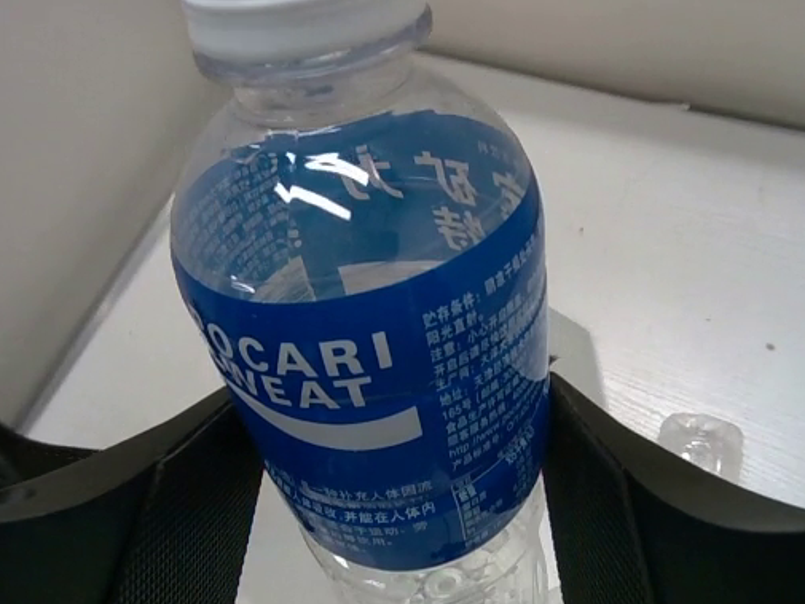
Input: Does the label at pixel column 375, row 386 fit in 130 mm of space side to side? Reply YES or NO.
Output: YES
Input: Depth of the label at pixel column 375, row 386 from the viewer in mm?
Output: 92
